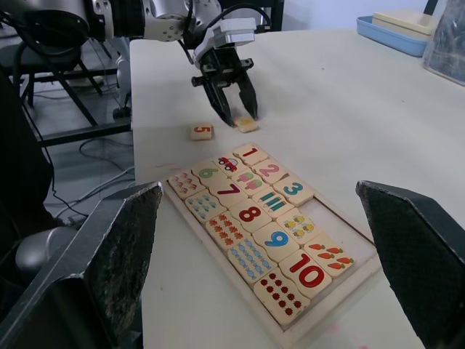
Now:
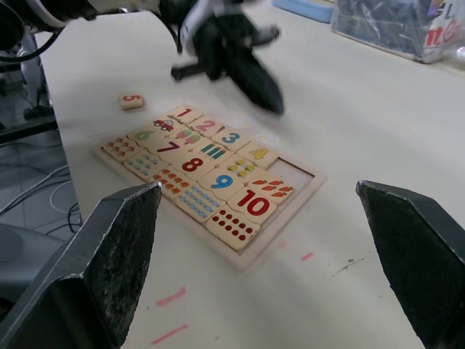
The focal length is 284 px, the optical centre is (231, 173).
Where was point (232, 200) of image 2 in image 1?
[284, 263]
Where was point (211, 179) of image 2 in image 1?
[266, 234]
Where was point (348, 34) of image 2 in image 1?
[442, 73]
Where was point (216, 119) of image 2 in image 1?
[280, 164]
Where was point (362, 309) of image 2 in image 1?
out of view
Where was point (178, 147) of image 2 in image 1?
[238, 191]
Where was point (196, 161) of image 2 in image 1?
[254, 211]
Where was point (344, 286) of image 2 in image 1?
out of view
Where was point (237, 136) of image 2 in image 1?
[300, 187]
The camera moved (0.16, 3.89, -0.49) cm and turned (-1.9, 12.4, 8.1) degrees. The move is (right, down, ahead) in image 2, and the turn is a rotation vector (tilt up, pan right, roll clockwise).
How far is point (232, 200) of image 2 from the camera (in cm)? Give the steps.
Same point in image 1: (284, 263)
Lens distortion: small
Corrected for the turn = (284, 263) rotated by (1.9, -12.4, -8.1) degrees = (233, 247)
Shift in y = 247 - 200 = 47 px
Pixels from centre = 247 - 173 = 74 px
Depth = (focal length * move down - pixels from centre * move ahead) / shift = (284 * 3.89 - 74 * (-0.49)) / 47 = (1104.76 - (-36.26)) / 47 = 1141.02 / 47 = 24.3 cm
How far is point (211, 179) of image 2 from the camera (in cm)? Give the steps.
Same point in image 1: (266, 234)
Lens distortion: small
Corrected for the turn = (266, 234) rotated by (1.9, -12.4, -8.1) degrees = (212, 223)
Shift in y = 223 - 179 = 44 px
Pixels from centre = 223 - 173 = 50 px
Depth = (focal length * move down - pixels from centre * move ahead) / shift = (284 * 3.89 - 50 * (-0.49)) / 44 = (1104.76 - (-24.5)) / 44 = 1129.26 / 44 = 25.7 cm
